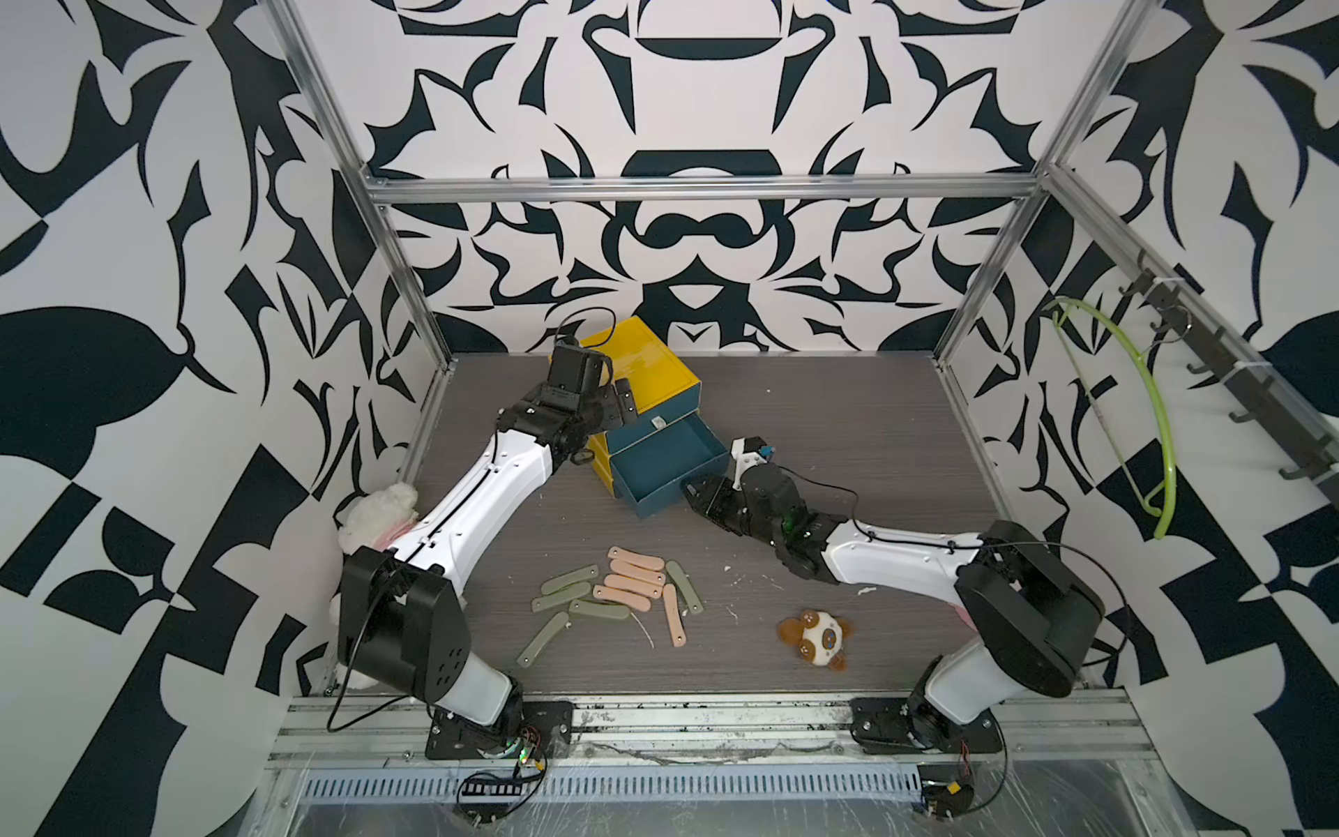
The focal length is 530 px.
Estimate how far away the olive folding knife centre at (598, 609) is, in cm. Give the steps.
Endpoints: (568, 604), (628, 614)
Actual span ≈ 10.0 cm
Apparent span = √((628 - 568)² + (614 - 604)²) = 61 px
Depth = focal length × actual span / apparent span = 530 × 10.0 / 61 = 86.9 cm
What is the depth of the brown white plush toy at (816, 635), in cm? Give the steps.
Endpoints: (808, 659), (825, 611)
Actual span ≈ 7.6 cm
Apparent span = √((825 - 808)² + (659 - 611)²) = 51 px
Depth = focal length × actual span / apparent span = 530 × 7.6 / 51 = 79.0 cm
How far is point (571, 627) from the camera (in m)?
0.852
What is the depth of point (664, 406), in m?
0.853
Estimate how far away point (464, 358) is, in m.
1.224
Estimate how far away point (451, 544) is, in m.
0.461
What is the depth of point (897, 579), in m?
0.562
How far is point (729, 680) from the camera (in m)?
0.806
